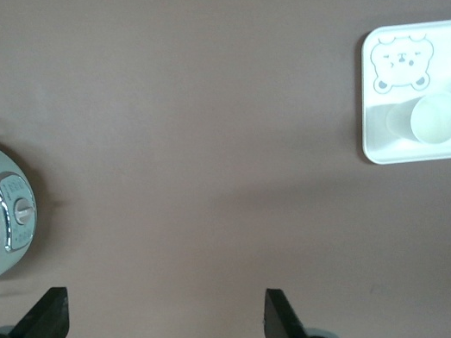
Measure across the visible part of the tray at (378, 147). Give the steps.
Actual size ≈ 22.4 cm
Edges: (410, 24), (410, 161)
Size in pixels = 161 - 24 = 137 px
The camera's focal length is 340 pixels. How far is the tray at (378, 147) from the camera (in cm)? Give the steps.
Distance = focal length × actual size / size in pixels = 340 × 22.4 / 137 = 55.6 cm
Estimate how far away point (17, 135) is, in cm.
57.6
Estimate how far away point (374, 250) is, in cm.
60.2
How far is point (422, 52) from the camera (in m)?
0.545
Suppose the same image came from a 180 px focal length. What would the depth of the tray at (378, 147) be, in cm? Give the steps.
Distance = focal length × actual size / size in pixels = 180 × 22.4 / 137 = 29.4 cm
